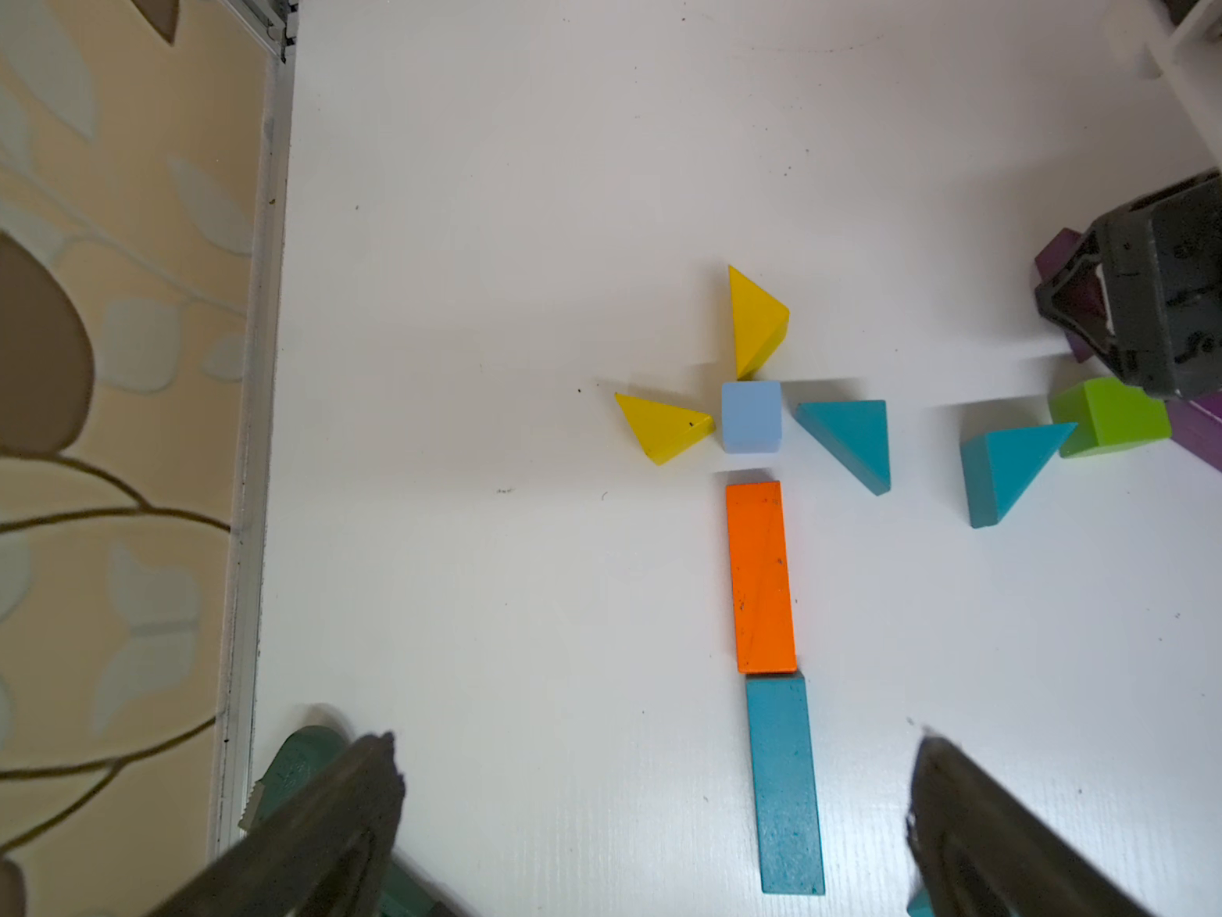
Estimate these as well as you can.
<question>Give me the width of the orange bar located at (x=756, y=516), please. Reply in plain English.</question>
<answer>The orange bar located at (x=756, y=516) is approximately 0.028 m in width.</answer>
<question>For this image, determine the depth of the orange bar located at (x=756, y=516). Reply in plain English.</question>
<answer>Judging by eye, the orange bar located at (x=756, y=516) is 0.271 m from the camera.</answer>
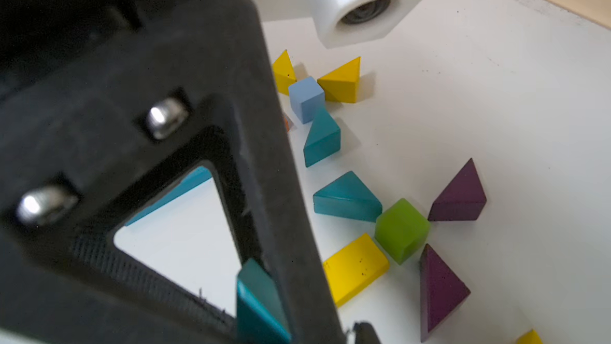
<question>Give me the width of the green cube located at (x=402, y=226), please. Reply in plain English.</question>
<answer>The green cube located at (x=402, y=226) is approximately 0.038 m in width.</answer>
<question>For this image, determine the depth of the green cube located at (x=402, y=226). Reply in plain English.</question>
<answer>Judging by eye, the green cube located at (x=402, y=226) is 0.268 m from the camera.</answer>
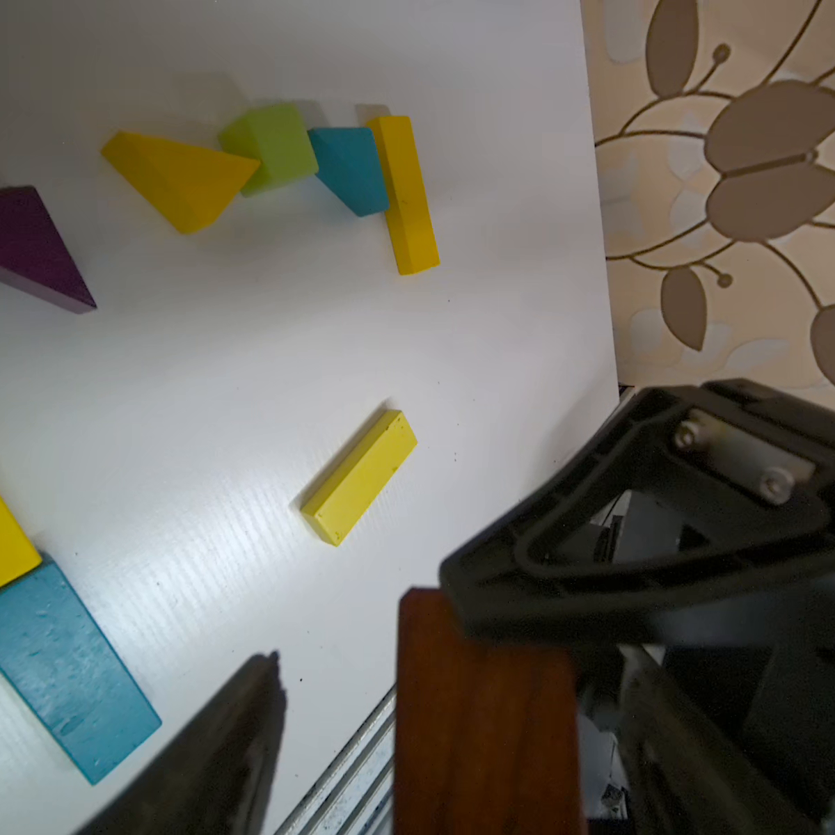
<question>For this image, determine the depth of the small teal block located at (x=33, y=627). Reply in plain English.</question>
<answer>Judging by eye, the small teal block located at (x=33, y=627) is 0.174 m from the camera.</answer>
